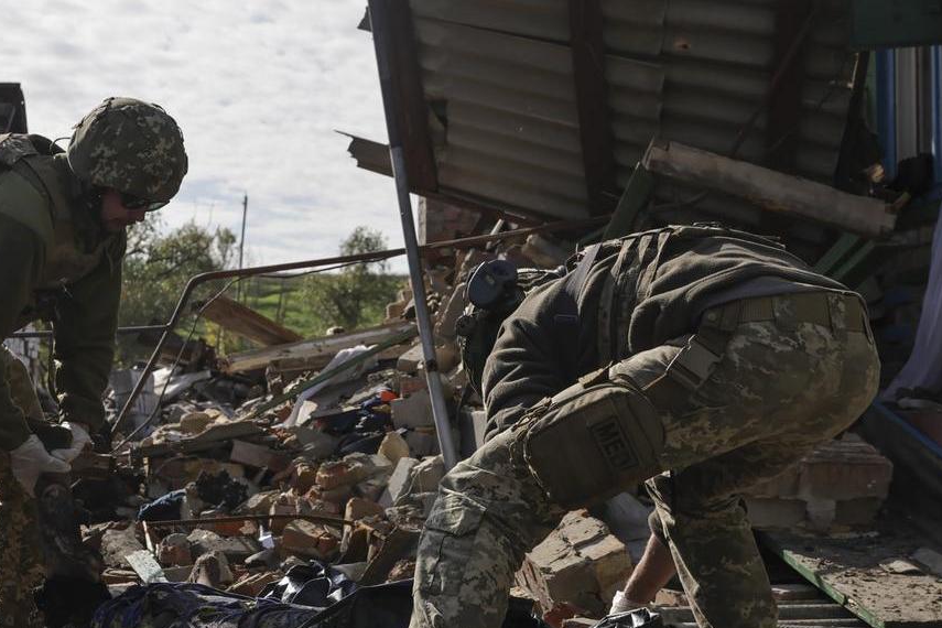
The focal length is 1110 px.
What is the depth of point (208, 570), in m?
4.773
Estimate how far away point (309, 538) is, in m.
5.250
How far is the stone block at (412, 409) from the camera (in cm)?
712.5
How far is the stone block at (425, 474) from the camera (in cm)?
592.2
